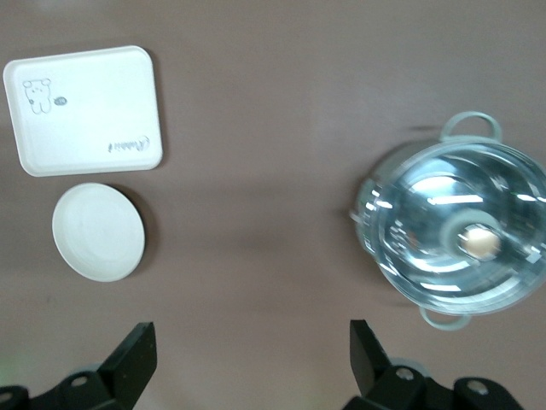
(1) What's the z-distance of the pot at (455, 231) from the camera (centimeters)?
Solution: approximately 40.5 centimeters
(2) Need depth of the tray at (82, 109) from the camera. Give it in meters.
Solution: approximately 0.626 meters
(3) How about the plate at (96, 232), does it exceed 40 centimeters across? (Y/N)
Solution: N
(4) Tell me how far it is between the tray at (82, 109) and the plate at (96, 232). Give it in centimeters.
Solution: approximately 24.2 centimeters
